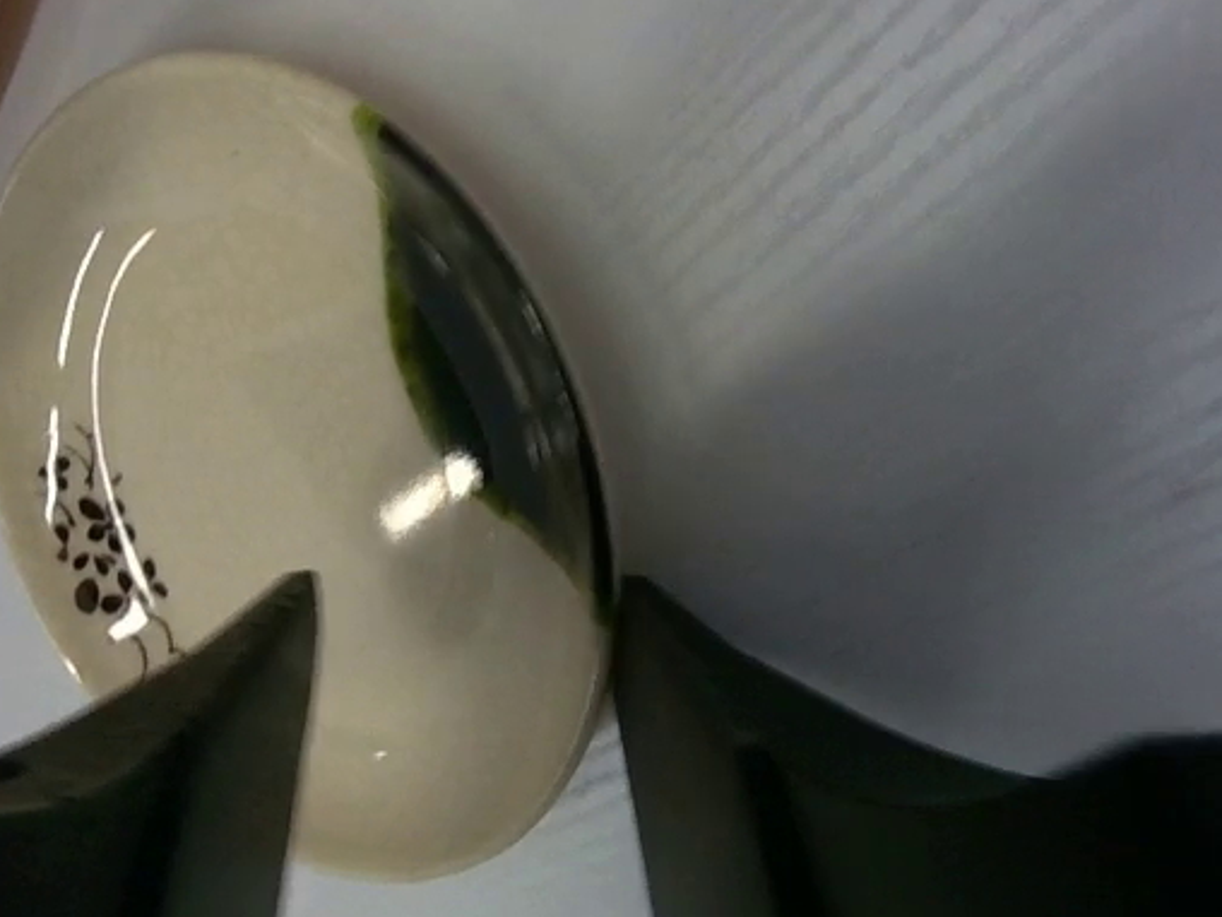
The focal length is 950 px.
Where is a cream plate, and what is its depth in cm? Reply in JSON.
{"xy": [200, 424], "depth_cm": 18.8}
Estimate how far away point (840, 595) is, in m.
0.130
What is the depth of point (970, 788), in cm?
6.4
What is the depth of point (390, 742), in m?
0.180
